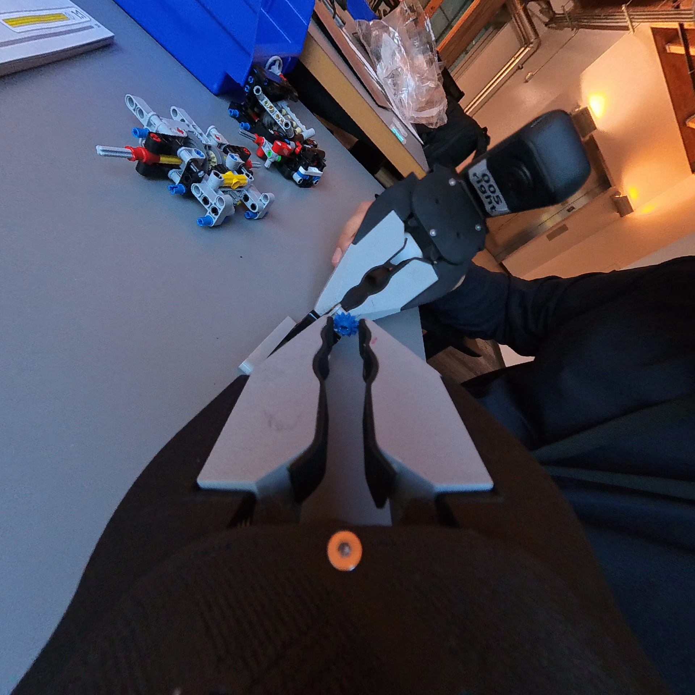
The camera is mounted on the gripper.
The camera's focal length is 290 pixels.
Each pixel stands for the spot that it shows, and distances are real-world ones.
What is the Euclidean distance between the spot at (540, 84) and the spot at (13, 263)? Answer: about 274.4 inches
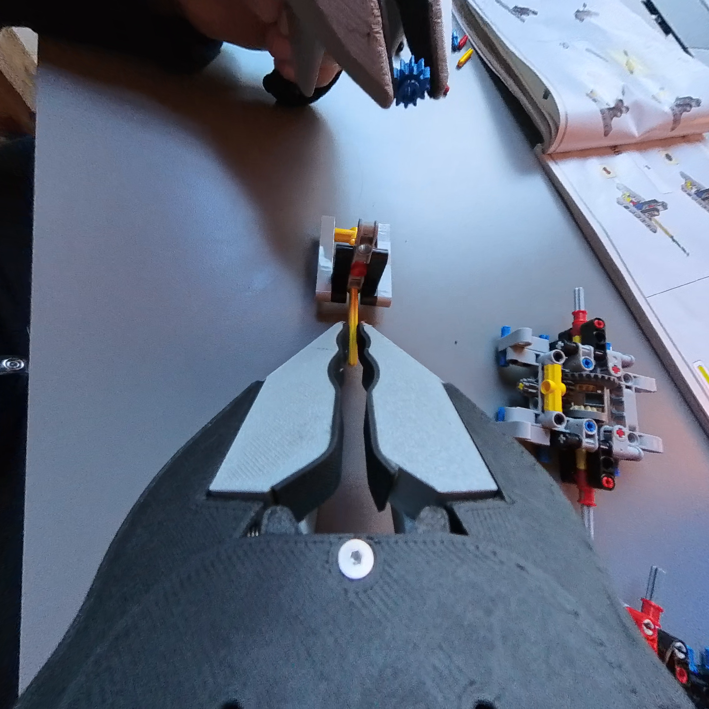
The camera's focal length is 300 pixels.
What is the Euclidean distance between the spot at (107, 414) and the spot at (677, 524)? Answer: about 11.6 inches
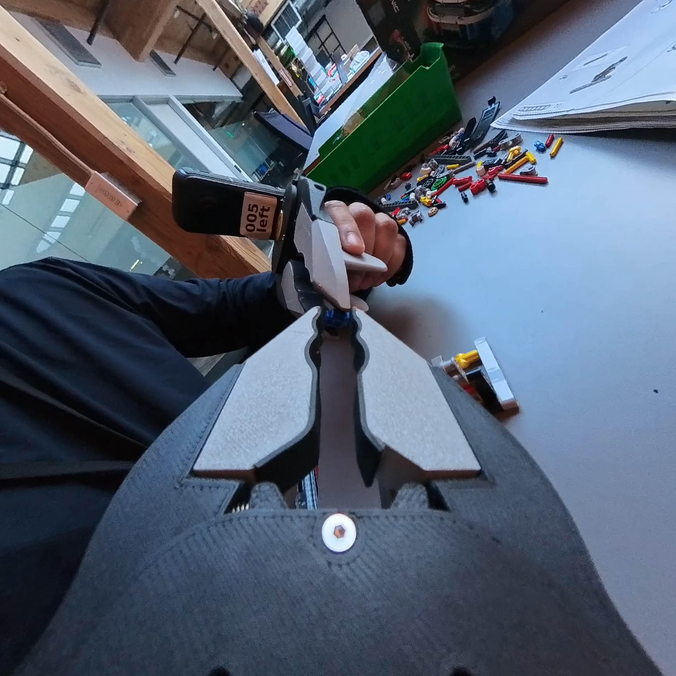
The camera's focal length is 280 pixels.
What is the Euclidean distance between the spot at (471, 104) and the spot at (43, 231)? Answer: about 159.6 inches
